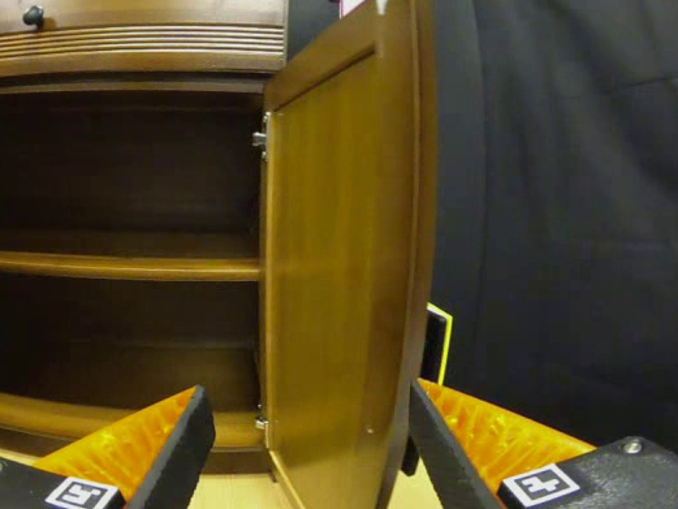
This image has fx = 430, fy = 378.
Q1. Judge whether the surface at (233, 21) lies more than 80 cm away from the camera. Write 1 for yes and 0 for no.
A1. 0

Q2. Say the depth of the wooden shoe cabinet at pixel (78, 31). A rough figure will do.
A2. 0.32 m

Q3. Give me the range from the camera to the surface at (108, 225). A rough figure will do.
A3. 0.72 m

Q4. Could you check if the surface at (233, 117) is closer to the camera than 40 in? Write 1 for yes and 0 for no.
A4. 1

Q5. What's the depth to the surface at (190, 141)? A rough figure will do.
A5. 0.74 m

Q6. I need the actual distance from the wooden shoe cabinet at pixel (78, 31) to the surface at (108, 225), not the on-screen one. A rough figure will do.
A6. 0.48 m

